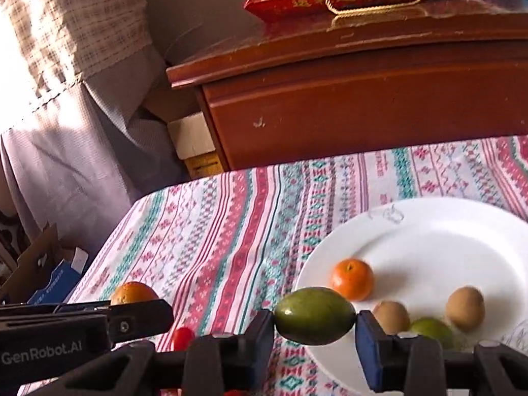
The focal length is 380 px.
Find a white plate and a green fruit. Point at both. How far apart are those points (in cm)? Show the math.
White plate: at (426, 249), depth ≈ 30.5 cm
Green fruit: at (313, 315), depth ≈ 13.9 cm
Gap across the image ≈ 9.5 cm
Depth gap = 30.5 − 13.9 = 16.6 cm
Total distance = √(gap across the image² + depth gap²) = √(9.5² + 16.6²) = 19.1 cm
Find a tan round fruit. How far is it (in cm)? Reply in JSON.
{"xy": [465, 304], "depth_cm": 22.4}
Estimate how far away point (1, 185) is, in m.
0.623
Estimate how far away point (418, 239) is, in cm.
31.5
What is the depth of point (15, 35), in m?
0.403
